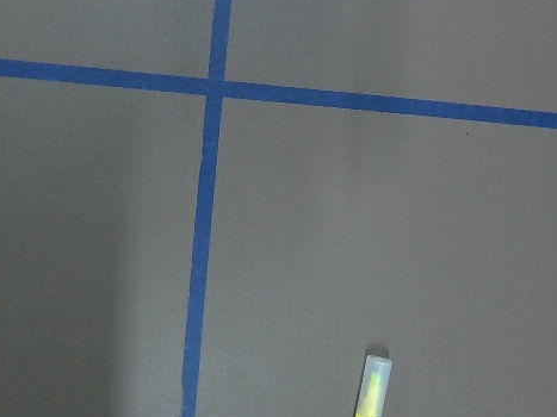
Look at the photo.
| depth reading for the surface at (241, 371) | 342 millimetres |
| depth to the surface at (290, 141) | 339 millimetres |
| distance camera to the surface at (305, 43) | 337 millimetres |
